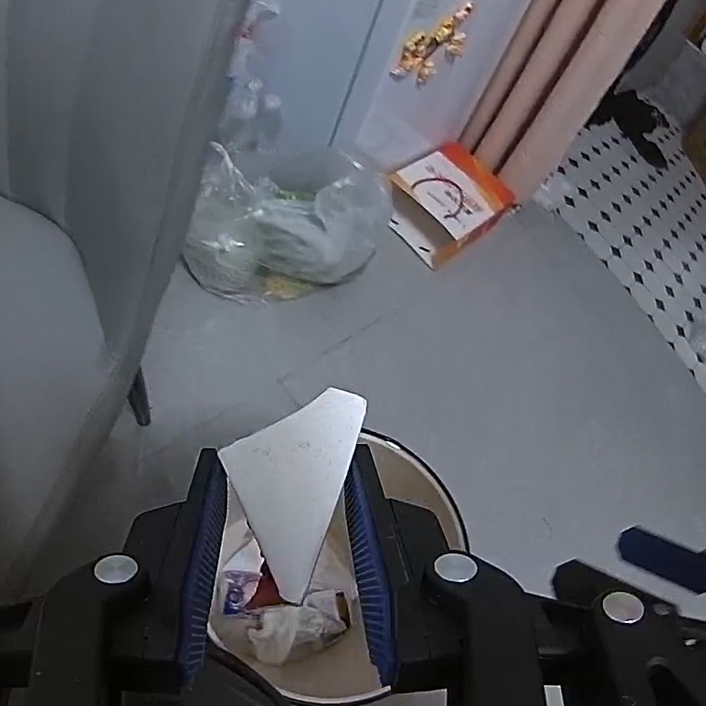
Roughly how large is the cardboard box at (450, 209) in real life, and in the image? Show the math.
Actual span ≈ 21.6 cm
Endpoints: (408, 164), (478, 238)
Apparent span = sqrt((478 - 408)^2 + (238 - 164)^2) = 102 px
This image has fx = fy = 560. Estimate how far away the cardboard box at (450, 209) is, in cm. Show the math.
Distance = focal length * actual span / apparent span = 560 * 21.6 / 102 = 118.6 cm
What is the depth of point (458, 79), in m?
0.998
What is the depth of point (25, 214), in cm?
49.8
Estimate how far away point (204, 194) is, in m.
0.854
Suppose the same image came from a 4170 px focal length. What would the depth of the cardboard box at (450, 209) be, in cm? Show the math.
Distance = focal length * actual span / apparent span = 4170 * 21.6 / 102 = 883.1 cm
